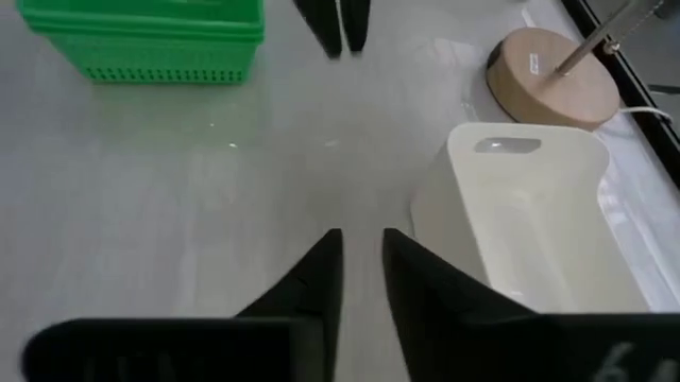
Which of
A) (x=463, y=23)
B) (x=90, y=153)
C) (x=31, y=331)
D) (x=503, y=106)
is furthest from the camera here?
(x=463, y=23)

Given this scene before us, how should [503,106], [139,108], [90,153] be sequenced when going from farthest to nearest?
[503,106], [139,108], [90,153]

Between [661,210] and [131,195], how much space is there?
0.485 m

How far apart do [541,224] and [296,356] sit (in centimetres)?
32.6

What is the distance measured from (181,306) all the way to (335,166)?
0.501ft

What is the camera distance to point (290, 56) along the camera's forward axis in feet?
1.115

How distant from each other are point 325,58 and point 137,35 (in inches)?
6.71

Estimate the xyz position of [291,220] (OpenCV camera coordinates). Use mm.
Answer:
(-36, 22, 259)

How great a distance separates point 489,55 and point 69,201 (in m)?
0.436

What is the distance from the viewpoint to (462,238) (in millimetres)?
201

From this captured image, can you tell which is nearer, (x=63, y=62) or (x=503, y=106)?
(x=63, y=62)

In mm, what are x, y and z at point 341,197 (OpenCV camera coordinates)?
(2, 5, 276)

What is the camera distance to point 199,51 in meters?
0.260

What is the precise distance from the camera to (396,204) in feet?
0.933

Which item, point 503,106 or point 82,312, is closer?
point 82,312

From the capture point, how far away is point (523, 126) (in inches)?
9.74

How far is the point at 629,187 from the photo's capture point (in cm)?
35.3

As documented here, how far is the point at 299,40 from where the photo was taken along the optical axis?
35.3cm

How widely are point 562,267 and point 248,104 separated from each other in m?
0.300

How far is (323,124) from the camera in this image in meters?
0.308

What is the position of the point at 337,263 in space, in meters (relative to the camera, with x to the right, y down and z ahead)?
(-0.001, 0.017, 0.081)

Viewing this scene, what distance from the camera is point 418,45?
15.39 inches

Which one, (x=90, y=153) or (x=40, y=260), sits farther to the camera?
(x=90, y=153)
